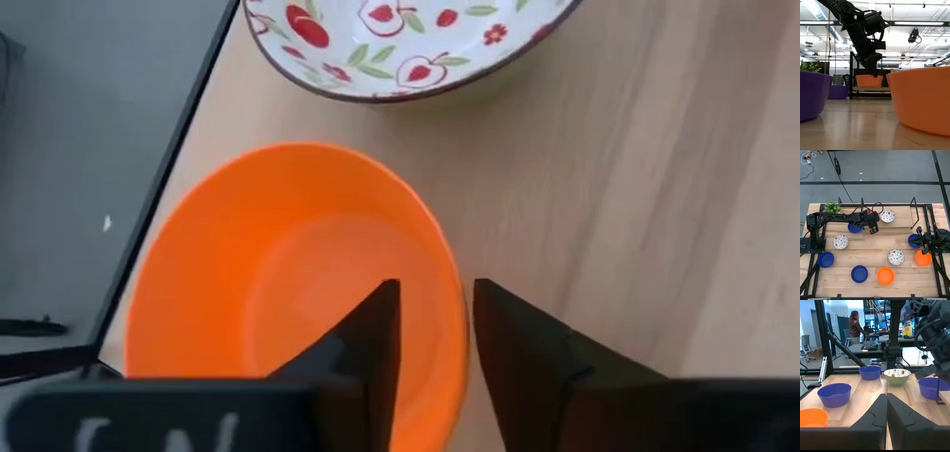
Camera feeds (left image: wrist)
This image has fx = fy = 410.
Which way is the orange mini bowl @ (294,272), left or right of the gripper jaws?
I'm going with left.
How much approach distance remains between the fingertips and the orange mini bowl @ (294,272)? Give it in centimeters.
Roughly 4.6cm.
